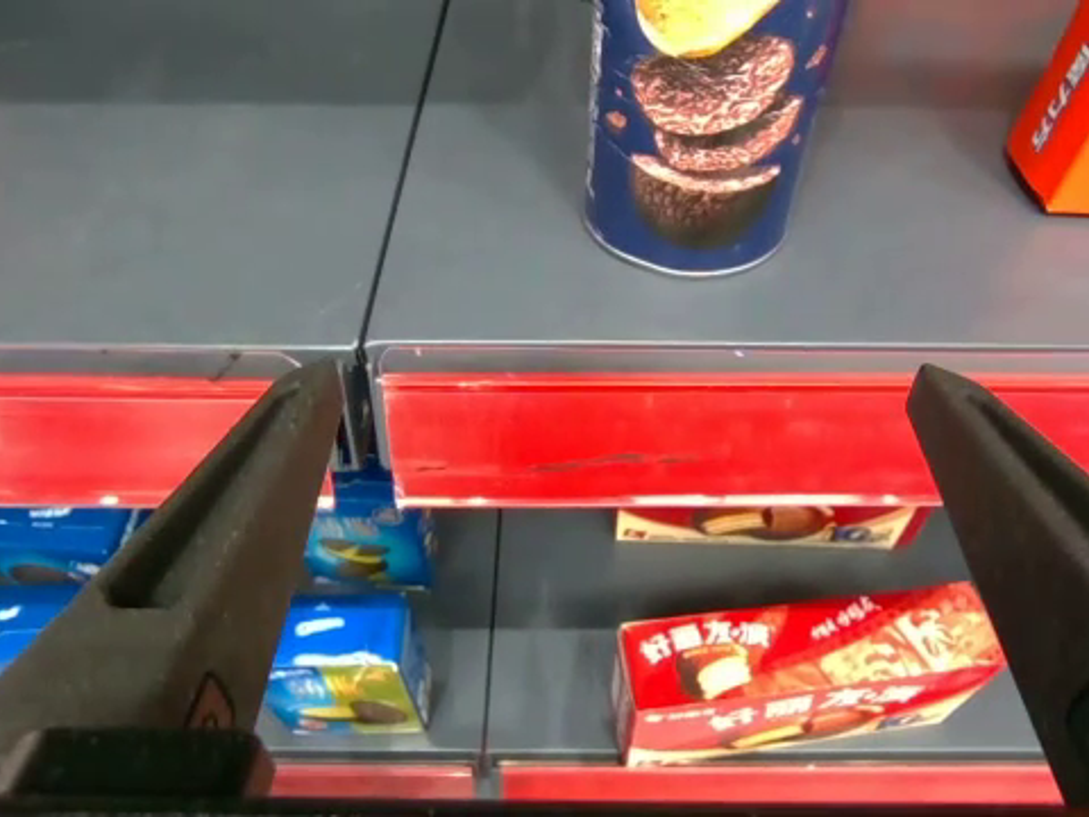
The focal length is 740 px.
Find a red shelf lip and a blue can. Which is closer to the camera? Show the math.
Red shelf lip: pixel (811, 784), depth ≈ 50.0 cm
Blue can: pixel (708, 66), depth ≈ 18.7 cm
Depths: 18.7 < 50.0
Closer to the camera: blue can
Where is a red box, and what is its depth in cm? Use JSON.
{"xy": [745, 679], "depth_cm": 43.6}
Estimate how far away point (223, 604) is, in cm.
8.2
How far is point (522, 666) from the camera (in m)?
0.551
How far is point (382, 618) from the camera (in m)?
0.470
